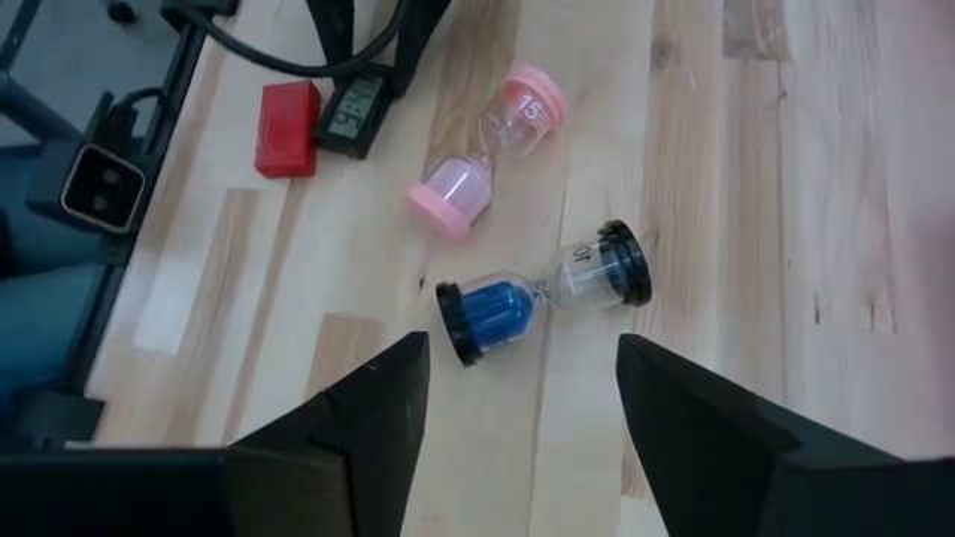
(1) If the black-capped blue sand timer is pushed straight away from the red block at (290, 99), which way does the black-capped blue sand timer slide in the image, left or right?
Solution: right
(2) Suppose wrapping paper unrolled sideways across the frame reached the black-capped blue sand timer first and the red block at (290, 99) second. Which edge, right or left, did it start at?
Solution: right
